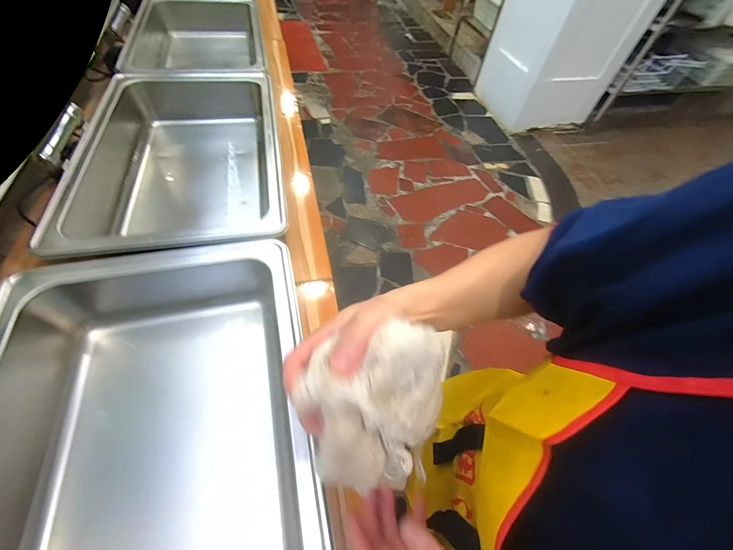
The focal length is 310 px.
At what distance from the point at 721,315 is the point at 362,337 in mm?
189

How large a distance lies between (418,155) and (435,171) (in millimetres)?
197

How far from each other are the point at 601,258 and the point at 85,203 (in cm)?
71.9

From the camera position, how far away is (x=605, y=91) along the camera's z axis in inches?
79.53

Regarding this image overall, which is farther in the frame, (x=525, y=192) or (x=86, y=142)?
(x=525, y=192)

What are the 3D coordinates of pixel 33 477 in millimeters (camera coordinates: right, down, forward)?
(-399, 242, 369)

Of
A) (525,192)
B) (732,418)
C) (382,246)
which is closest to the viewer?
(732,418)

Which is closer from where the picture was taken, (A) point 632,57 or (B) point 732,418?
(B) point 732,418

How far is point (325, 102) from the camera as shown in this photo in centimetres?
227.7

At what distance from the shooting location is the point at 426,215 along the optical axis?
183.7cm

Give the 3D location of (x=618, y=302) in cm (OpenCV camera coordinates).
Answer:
(14.6, 1.6, 17.9)

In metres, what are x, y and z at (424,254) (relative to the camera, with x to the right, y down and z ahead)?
(0.294, -0.106, 1.572)

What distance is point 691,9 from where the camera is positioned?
1709mm

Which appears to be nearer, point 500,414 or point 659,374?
point 659,374

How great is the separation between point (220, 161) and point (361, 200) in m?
1.131

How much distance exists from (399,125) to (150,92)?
175.6 centimetres

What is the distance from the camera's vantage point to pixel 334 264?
1.487 meters

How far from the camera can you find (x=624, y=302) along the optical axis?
0.576 feet

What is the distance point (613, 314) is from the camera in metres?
0.182

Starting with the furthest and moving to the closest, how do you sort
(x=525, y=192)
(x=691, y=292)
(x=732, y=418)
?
(x=525, y=192) > (x=691, y=292) > (x=732, y=418)

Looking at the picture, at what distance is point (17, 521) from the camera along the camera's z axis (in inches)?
13.45

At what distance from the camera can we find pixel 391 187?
200.0 centimetres

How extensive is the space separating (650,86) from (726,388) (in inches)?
110.91
